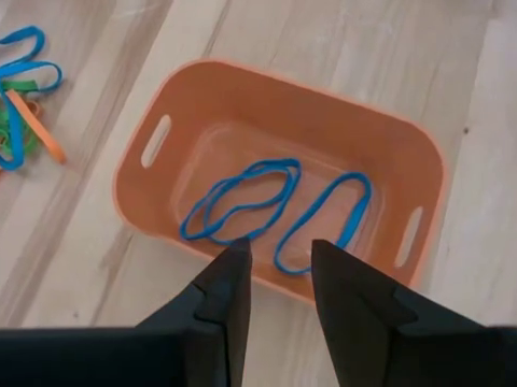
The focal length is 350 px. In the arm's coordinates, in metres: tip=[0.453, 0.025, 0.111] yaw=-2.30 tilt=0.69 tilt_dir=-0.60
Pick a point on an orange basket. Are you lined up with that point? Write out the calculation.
Orange basket: at (231, 117)
Spot straight below the gripper: (283, 283)
Error right in the image ≈ -0.032 m
Error up in the image ≈ 0.107 m
Image right, in the arm's axes = (cos(yaw), sin(yaw)) = (cos(-2.30), sin(-2.30)) = (-0.666, -0.746)
Image up, in the arm's axes = (-sin(yaw), cos(yaw)) = (0.746, -0.666)
Move = error right × image right + error up × image up = -0.032 × (-0.666, -0.746) + 0.107 × (0.746, -0.666) = (0.101, -0.047) m
Goal = tip + move = (0.453, 0.025) + (0.101, -0.047) = (0.554, -0.022) m
Distance to move = √(0.101² + (-0.047)²) = 0.111 m
Lined up (within 0.02 m)? 0.111 ≥ 0.02, so no
